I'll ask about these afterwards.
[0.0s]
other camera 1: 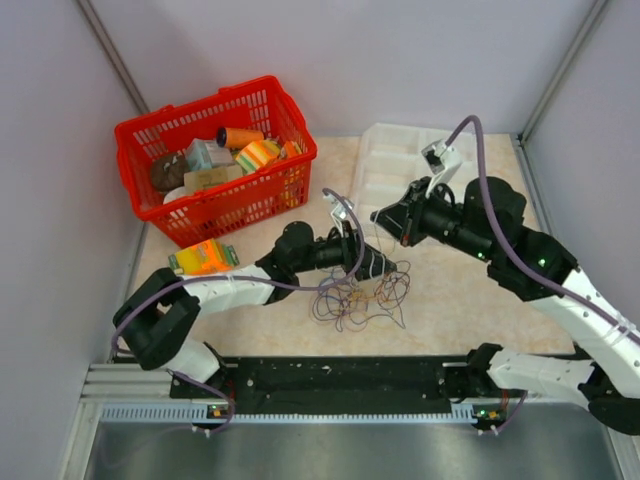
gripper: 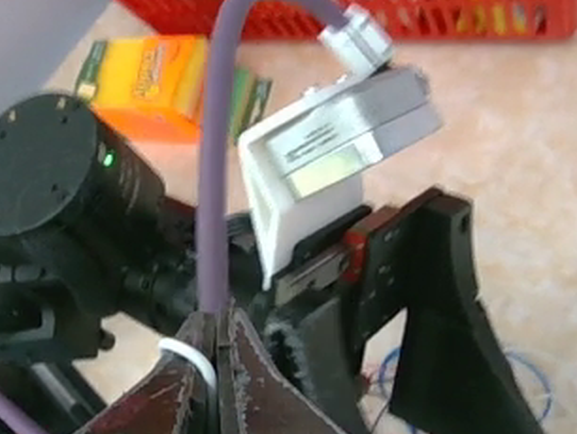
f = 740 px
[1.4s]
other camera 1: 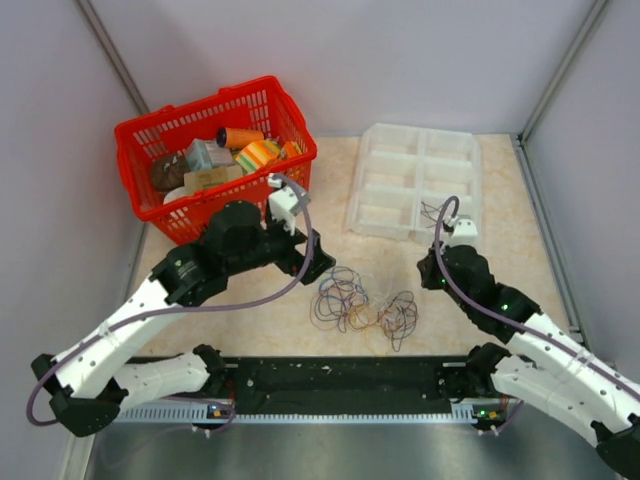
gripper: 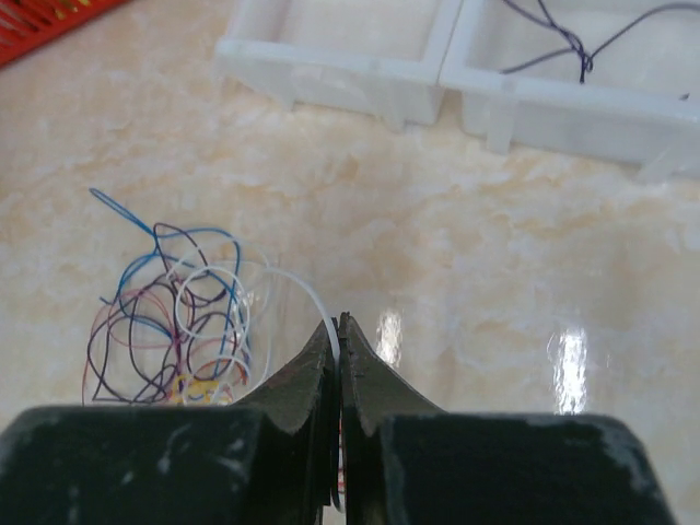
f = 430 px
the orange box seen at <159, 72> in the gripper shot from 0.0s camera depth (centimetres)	63
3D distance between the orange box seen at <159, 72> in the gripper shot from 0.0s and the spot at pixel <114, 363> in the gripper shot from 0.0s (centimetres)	25
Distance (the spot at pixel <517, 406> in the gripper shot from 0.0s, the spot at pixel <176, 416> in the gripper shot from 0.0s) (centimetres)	23
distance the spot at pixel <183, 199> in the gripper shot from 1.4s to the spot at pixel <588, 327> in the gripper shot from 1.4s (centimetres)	31
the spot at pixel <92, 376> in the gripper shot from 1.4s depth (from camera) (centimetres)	35
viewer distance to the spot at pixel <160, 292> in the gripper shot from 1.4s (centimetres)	34
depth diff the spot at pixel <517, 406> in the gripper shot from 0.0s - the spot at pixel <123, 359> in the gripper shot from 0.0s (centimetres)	-32
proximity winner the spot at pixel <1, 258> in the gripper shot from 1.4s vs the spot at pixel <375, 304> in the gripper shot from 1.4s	spot at pixel <375, 304> in the gripper shot from 1.4s
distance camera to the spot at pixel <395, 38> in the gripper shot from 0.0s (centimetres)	61
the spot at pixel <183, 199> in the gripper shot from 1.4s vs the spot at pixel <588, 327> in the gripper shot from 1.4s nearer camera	spot at pixel <588, 327> in the gripper shot from 1.4s
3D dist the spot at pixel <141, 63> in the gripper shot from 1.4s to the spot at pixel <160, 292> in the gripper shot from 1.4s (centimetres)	21
